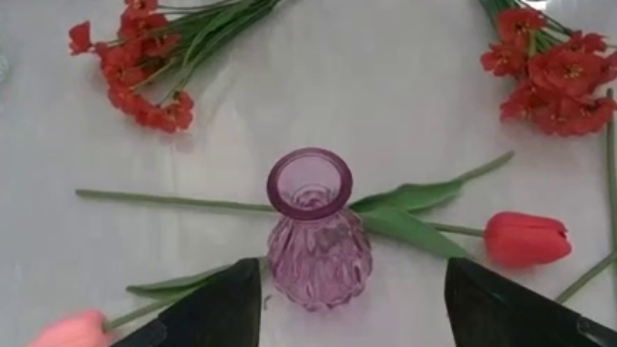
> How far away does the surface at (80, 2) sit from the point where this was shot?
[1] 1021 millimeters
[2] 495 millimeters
2
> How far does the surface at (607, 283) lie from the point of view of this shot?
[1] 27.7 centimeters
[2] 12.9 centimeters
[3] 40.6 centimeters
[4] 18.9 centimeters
1
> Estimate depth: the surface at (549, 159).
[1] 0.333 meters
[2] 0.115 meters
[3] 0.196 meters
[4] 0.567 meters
1
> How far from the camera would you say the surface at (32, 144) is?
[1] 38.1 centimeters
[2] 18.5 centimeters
1
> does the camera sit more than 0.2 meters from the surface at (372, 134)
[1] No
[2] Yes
2
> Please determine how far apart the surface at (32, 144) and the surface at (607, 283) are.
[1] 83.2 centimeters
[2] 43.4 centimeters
2
